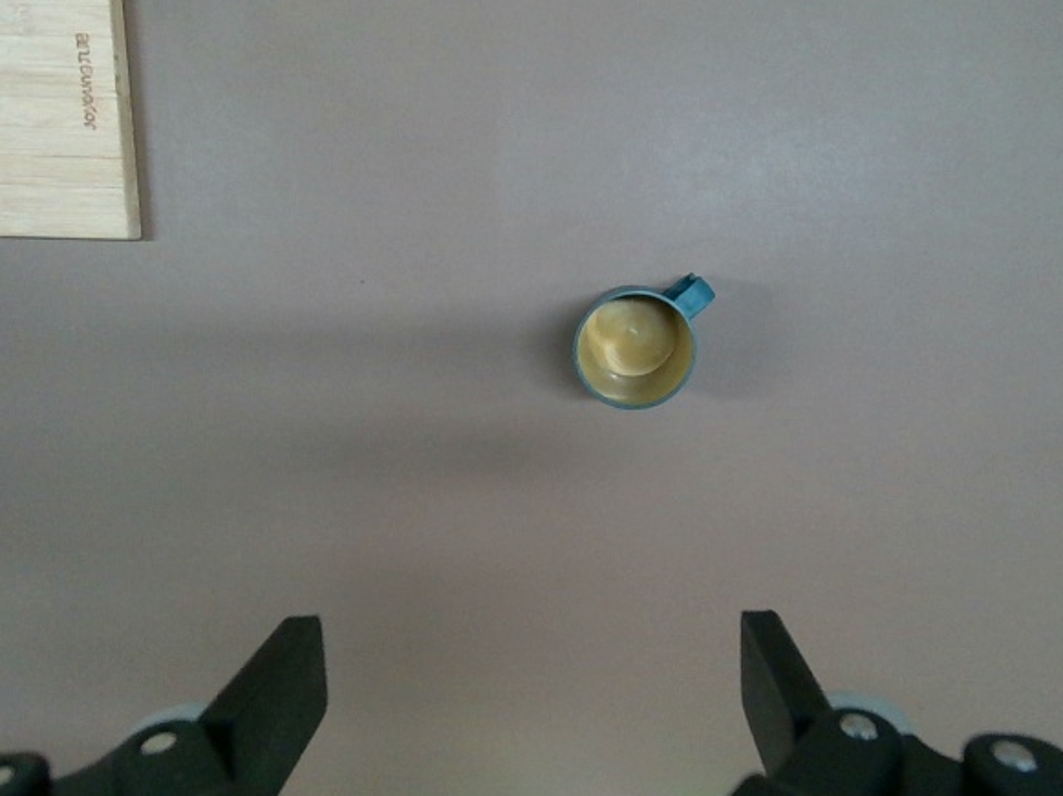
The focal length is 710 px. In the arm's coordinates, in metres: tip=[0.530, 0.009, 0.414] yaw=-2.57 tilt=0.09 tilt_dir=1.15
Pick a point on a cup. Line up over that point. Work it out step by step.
Cup: at (635, 346)
Where the gripper would land: (604, 352)
Offset right in the picture ≈ 0.024 m
Offset up in the picture ≈ 0.005 m
Picture right, in the arm's axes = (cos(yaw), sin(yaw)) = (cos(-2.57), sin(-2.57)) = (-0.841, -0.541)
Picture up, in the arm's axes = (-sin(yaw), cos(yaw)) = (0.541, -0.841)
Move = offset right * picture right + offset up * picture up = 0.024 * (-0.841, -0.541) + 0.005 * (0.541, -0.841) = (-0.017, -0.017) m
New position = tip + move = (0.530, 0.009) + (-0.017, -0.017) = (0.513, -0.008) m
Distance to move = sqrt((-0.017)^2 + (-0.017)^2) = 0.024 m
Lined up before the move (within 0.02 m)? 0.024 >= 0.02, so no
